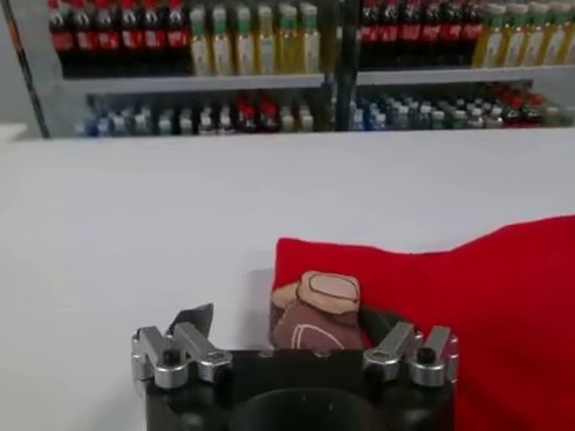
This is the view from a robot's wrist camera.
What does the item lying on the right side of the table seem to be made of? Soft fabric
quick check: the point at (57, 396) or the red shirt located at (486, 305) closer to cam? point at (57, 396)
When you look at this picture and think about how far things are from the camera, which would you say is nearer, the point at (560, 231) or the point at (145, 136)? point at (560, 231)
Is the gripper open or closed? It is open.
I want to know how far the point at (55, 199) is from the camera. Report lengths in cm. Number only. 41.6
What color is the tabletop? The tabletop is white.
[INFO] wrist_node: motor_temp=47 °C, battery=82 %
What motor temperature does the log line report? The log line reports a motor temperature of 47 °C.
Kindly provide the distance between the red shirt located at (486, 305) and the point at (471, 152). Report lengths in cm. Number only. 33.3
